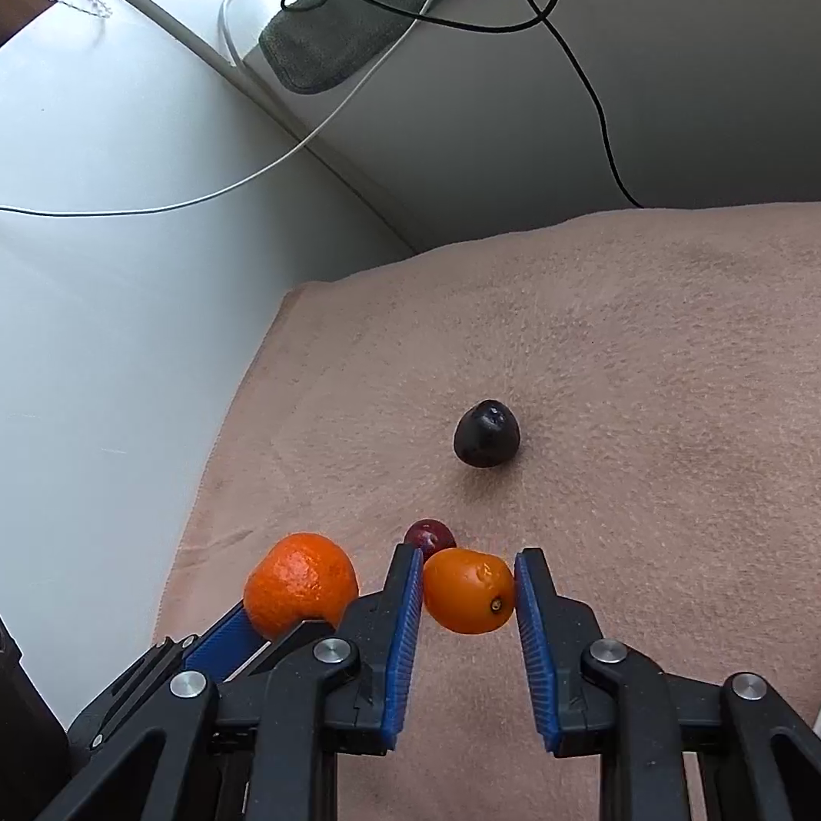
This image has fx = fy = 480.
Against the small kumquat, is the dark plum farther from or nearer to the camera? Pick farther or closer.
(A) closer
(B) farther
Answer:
B
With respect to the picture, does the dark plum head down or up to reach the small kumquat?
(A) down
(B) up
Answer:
A
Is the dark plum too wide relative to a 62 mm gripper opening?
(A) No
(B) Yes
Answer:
A
